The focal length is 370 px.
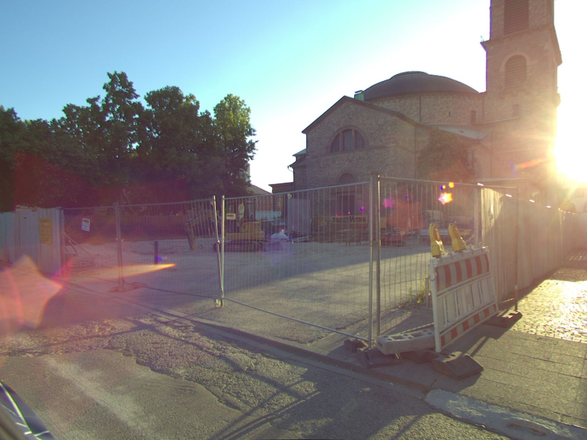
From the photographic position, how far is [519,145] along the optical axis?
5325cm

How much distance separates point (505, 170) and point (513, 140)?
14.3 feet

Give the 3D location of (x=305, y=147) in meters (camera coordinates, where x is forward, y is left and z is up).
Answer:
(60.03, -2.03, 11.62)

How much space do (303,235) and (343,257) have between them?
14.6 metres

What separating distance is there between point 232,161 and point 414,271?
53.8 m

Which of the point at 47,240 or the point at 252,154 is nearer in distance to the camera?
the point at 47,240

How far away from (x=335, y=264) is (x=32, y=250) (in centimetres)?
1035

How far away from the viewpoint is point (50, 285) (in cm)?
966

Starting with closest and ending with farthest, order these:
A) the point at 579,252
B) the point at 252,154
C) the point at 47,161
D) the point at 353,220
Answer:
the point at 579,252
the point at 47,161
the point at 353,220
the point at 252,154

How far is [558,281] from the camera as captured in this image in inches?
351

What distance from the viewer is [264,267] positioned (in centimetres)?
1117

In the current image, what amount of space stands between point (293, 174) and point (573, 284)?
209 ft

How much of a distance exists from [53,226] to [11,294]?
12.0 ft

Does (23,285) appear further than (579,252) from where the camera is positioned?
No

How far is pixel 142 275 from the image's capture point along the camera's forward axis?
10256 mm

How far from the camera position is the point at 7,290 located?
8620 mm

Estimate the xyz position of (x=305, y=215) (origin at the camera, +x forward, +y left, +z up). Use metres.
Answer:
(33.52, -1.13, 0.40)

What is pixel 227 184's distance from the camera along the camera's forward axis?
61480 millimetres

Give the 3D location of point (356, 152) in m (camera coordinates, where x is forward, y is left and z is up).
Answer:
(53.76, -9.39, 9.68)

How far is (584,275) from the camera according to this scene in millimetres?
10062

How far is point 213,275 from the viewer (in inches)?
389

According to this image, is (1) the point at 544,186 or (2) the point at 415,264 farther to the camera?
(1) the point at 544,186

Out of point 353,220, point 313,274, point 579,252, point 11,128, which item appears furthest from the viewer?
point 353,220
